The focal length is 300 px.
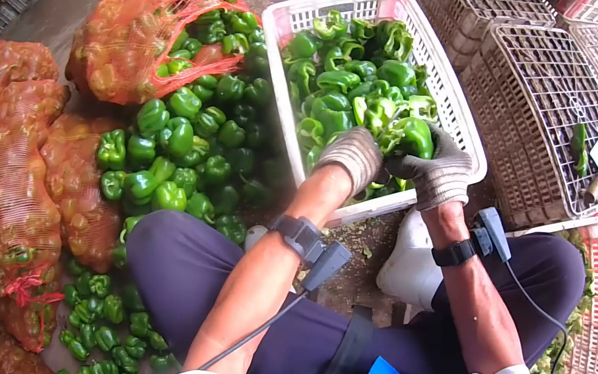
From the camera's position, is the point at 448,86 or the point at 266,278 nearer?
the point at 266,278

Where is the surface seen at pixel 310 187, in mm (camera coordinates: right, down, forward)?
(13, 0, 347)

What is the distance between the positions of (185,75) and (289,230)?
0.53 meters

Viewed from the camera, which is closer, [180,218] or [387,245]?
[180,218]

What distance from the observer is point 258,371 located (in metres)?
0.34

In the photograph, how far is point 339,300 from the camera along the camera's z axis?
726 mm

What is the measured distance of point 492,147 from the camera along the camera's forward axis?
711mm

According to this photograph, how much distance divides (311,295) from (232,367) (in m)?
0.47

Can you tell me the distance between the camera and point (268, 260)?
0.31 metres

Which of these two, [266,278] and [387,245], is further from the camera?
[387,245]

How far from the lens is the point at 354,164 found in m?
0.35

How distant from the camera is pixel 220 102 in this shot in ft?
2.45

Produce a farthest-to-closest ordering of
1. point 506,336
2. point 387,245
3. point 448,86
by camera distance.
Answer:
1. point 387,245
2. point 448,86
3. point 506,336

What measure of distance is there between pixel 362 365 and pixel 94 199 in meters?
0.74

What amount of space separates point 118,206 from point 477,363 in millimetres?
835

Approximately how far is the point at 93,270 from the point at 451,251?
0.93 metres

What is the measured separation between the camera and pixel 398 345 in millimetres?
339

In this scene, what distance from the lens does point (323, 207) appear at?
32.9 cm

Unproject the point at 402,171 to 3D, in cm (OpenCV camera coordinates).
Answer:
(11.9, -2.0, 33.3)

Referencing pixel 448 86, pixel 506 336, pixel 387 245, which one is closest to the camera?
pixel 506 336

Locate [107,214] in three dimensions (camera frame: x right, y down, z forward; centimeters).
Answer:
(-53.3, 5.8, 70.9)

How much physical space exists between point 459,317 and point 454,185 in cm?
16.0

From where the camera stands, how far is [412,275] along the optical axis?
53.7 centimetres
